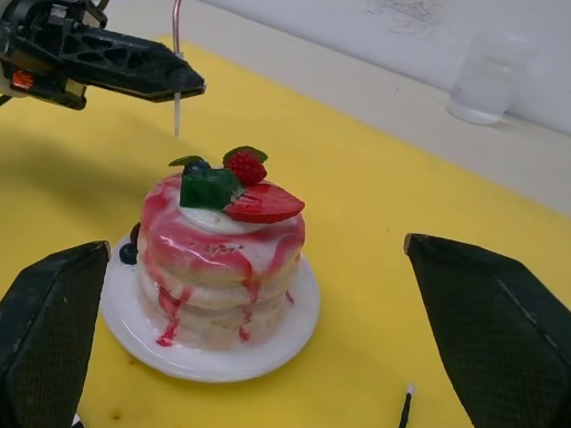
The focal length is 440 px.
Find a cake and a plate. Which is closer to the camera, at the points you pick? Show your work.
Cake: pixel (217, 241), depth ≈ 18.3 cm
Plate: pixel (130, 327), depth ≈ 21.2 cm
Depths: 18.3 < 21.2
Answer: cake
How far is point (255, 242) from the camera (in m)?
0.186
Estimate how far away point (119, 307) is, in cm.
22.0
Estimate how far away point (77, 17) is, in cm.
21.8
